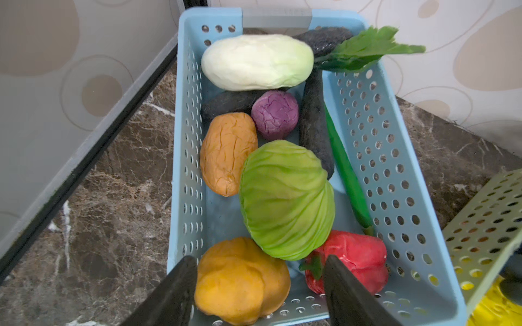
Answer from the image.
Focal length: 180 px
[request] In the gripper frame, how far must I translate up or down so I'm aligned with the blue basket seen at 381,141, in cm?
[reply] 2.1 cm up
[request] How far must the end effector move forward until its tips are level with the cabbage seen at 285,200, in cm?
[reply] 4.6 cm
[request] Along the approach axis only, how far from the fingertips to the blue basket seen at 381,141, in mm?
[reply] 117 mm
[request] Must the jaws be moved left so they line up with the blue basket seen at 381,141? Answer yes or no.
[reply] no
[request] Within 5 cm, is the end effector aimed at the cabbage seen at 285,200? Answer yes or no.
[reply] yes
